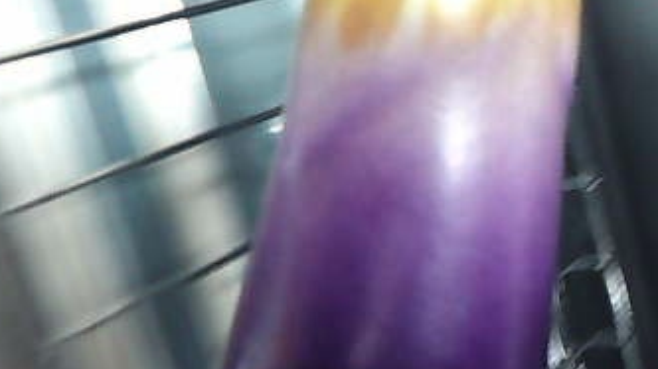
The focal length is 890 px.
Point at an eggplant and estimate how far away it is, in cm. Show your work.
Location: (410, 352)
Edge pixels: (260, 222), (556, 244)
Size in pixels = sqrt((556 - 260)**2 + (244 - 222)**2) = 297 px
Physical size ~ 3.3 cm
Depth = focal length * physical size / size in pixels = 890 * 3.3 / 297 = 9.9 cm
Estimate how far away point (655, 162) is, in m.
0.335
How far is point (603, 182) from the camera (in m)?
0.350
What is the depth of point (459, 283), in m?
0.093
